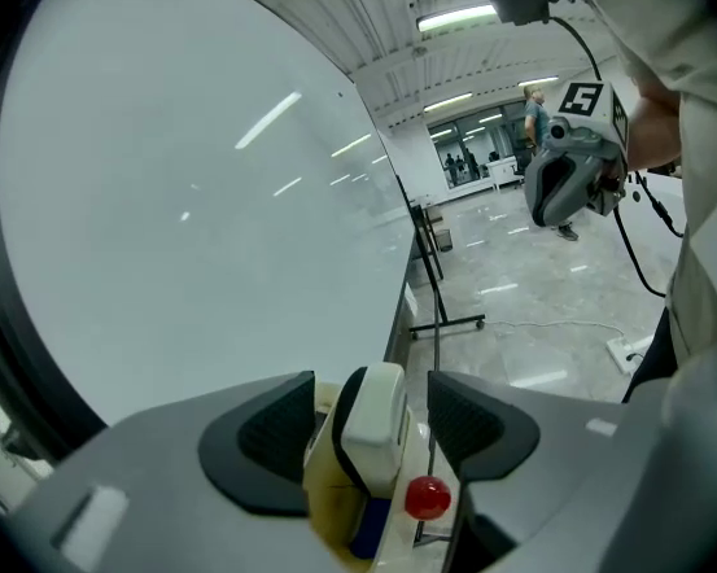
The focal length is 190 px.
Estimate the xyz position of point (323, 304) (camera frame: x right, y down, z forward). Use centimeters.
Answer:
(-4.4, 2.2, 24.2)

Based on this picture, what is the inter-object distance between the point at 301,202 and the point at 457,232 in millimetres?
3291

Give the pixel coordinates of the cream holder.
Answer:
(323, 502)

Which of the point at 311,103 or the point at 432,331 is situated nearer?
the point at 311,103

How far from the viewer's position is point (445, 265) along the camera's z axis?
230.9 cm

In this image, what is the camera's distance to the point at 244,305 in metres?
0.151

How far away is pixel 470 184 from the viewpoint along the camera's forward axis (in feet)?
13.552

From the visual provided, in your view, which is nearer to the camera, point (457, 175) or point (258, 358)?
point (258, 358)

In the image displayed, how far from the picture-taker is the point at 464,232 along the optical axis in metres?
2.820

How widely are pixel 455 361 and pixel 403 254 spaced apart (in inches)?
36.57

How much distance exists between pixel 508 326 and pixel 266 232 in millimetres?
1573

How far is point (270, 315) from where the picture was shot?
17.1cm

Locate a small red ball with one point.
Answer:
(428, 497)

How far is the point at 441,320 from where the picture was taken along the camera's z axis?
1.477 meters

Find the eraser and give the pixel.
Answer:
[367, 428]

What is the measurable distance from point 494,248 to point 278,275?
266.4 cm

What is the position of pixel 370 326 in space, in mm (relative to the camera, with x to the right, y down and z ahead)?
(20, 68, 333)

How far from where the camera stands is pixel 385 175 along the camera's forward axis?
29.95 inches

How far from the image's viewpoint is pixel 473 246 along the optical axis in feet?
7.738

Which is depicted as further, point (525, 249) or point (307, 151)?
point (525, 249)
